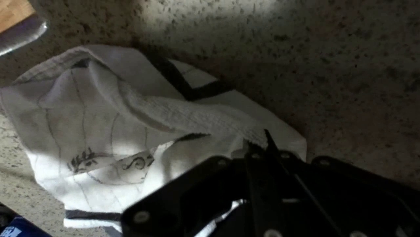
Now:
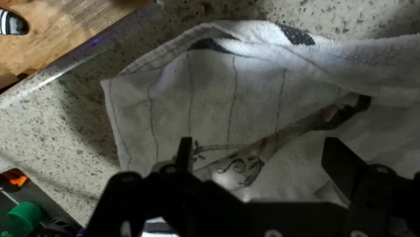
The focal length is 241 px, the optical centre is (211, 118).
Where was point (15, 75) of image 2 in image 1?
out of view
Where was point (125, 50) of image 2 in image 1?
[18, 58]
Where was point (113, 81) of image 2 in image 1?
[3, 91]
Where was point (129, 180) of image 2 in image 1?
on the gripper
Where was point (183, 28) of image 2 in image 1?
[68, 44]
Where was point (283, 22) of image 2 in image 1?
[154, 48]
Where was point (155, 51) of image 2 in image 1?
[45, 64]
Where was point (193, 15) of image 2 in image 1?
[74, 33]
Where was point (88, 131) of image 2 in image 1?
[0, 128]
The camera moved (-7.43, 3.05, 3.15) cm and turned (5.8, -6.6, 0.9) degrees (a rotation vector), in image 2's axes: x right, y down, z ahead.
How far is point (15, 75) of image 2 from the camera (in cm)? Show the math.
In image 1: out of view, so can't triangulate
Depth ≈ 151.3 cm
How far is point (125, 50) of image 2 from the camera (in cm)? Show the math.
In image 1: (18, 58)
Lens distortion: small
Corrected for the turn = (18, 58) rotated by (-5.8, 6.6, -0.9) degrees = (62, 90)
Shift in x = 62 - 125 = -63 px
Pixels from centre = 62 - 211 = -149 px
Depth = (focal length × move right - pixels from centre × move ahead) / shift = (241 × (-7.43) - (-149) × 3.15) / (-63) = (-1790.63 - (-469.35)) / (-63) = -1321.28 / (-63) = 21.0 cm
